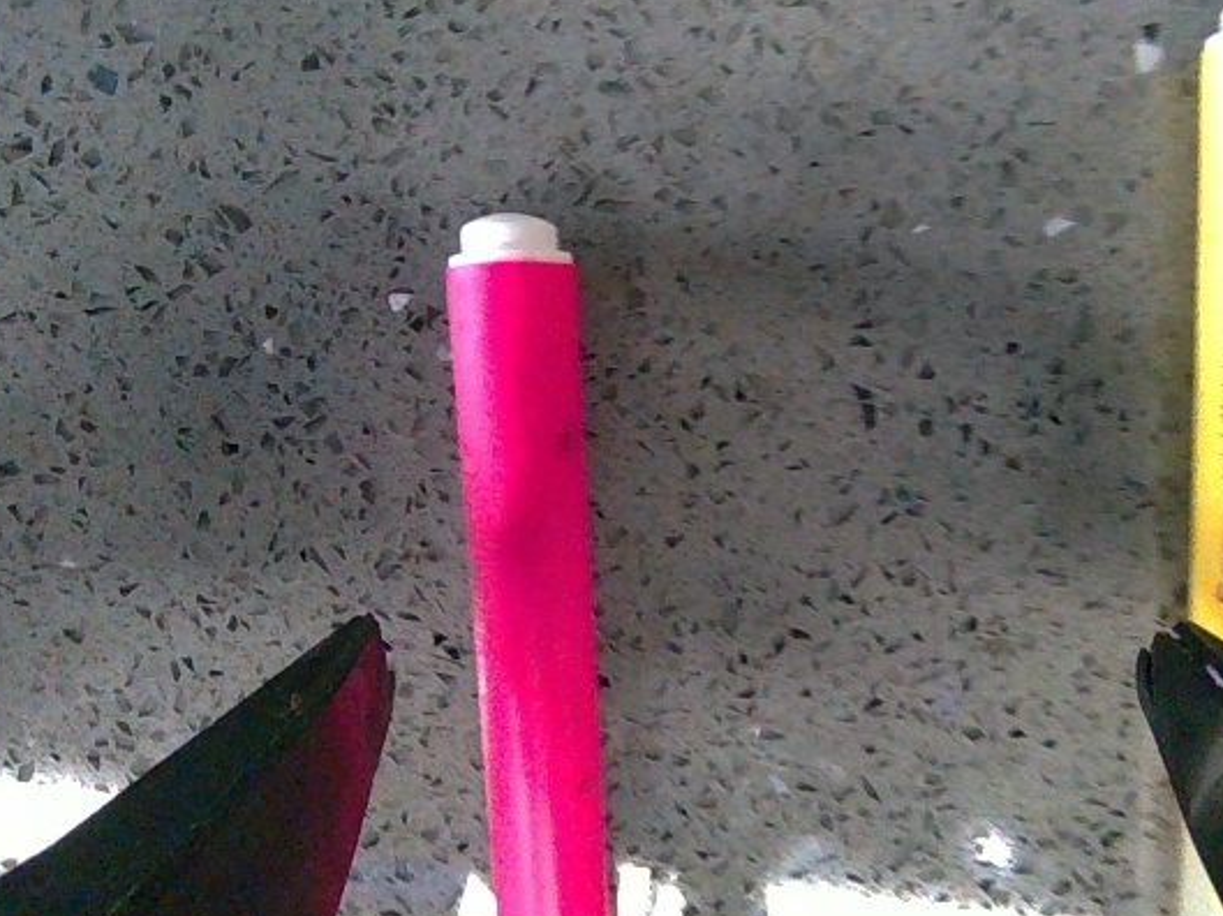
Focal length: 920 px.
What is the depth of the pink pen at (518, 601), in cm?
11.1
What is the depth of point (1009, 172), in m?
0.117
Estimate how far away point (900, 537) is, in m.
0.123
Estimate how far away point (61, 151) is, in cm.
11.9
